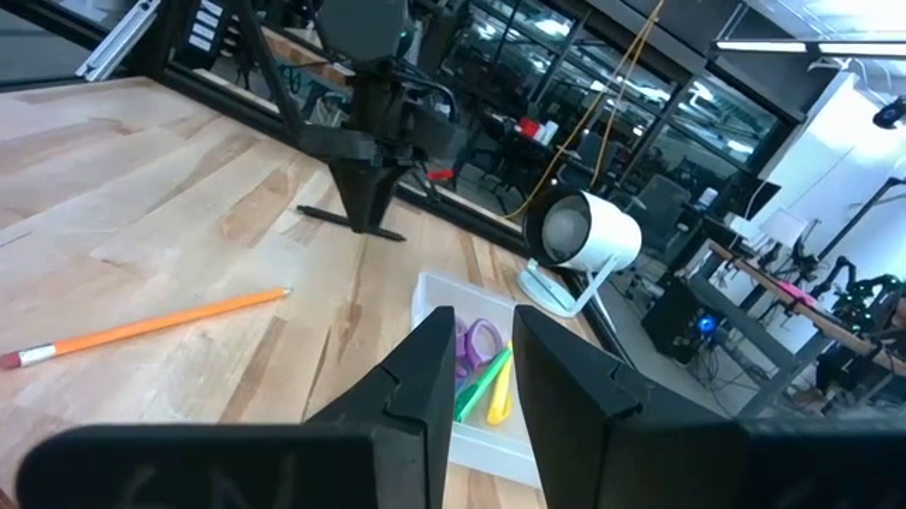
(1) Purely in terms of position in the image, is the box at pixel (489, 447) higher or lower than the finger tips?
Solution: The box at pixel (489, 447) is lower in the image.
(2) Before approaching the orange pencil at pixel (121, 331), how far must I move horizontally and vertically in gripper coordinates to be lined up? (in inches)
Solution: Move the gripper 8.2 in to the left and 3.3 in down.
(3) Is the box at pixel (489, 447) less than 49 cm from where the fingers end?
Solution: yes
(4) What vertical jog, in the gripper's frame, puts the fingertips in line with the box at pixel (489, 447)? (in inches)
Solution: In the end effector's frame, the vertical correction needed to align with the box at pixel (489, 447) is 6.7 in down.
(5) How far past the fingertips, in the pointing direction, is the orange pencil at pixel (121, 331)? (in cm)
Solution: About 14.2 cm, forward only.
